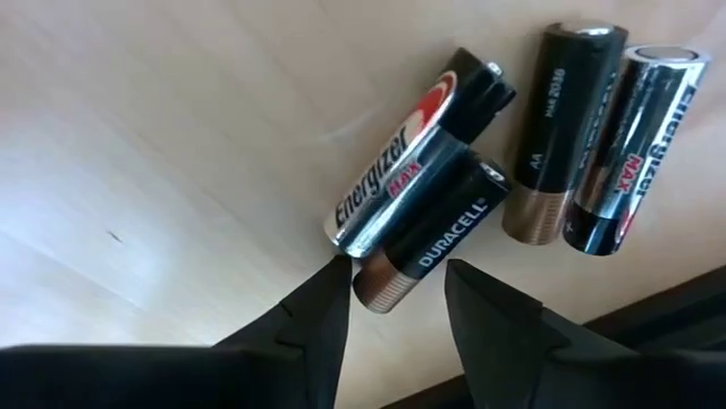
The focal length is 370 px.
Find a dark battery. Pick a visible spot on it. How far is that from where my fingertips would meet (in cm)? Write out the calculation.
Where the fingertips would meet: at (401, 268), depth ≈ 10.9 cm
Dark battery: at (583, 43), depth ≈ 7.0 cm
Ahead = object depth − fingertip depth = 7.0 − 10.9 = -3.9 cm
Right of the fingertips ≈ 3.1 cm
Down from the fingertips ≈ -4.9 cm
Distance = √(ahead² + right² + down²) = √((-3.9)² + 3.1² + (-4.9)²) = 7.0 cm
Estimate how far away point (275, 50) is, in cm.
7.4
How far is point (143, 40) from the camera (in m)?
0.071
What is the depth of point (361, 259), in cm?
10.6
